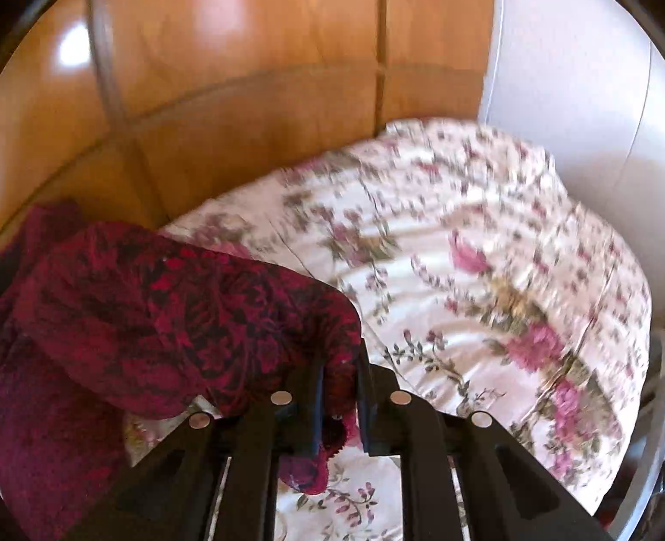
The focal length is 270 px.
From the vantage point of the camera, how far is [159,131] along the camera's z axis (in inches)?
10.78

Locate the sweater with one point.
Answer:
(173, 322)

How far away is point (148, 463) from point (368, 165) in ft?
1.53

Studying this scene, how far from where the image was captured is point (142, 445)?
15.2cm

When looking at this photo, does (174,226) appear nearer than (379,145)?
Yes

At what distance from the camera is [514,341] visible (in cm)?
21.5

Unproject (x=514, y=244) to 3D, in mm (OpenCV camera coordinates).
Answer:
(250, -38, 304)

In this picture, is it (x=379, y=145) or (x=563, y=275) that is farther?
(x=379, y=145)

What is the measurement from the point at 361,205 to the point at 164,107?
31.6cm

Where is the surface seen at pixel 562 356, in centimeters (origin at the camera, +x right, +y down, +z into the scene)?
(24.5, 8.8, 19.3)

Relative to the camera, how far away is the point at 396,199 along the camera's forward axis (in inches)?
14.55

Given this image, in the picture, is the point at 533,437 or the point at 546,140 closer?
the point at 533,437

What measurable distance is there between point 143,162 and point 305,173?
10.33 inches

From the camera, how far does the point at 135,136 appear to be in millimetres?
253

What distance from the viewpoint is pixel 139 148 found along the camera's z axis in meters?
0.27

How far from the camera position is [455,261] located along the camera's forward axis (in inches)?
11.45

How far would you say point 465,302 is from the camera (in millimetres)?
253

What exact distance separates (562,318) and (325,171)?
0.41 m
